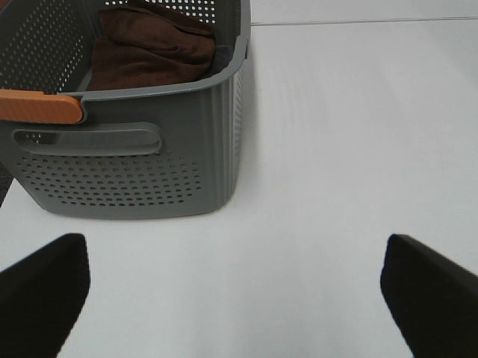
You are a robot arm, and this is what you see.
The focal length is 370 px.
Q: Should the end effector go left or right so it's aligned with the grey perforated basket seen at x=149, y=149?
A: left
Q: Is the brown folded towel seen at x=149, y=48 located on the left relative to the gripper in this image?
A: yes
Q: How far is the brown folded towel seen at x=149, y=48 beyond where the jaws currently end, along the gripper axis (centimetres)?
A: 41
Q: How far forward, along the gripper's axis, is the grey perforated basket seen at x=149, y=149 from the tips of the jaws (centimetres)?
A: 17
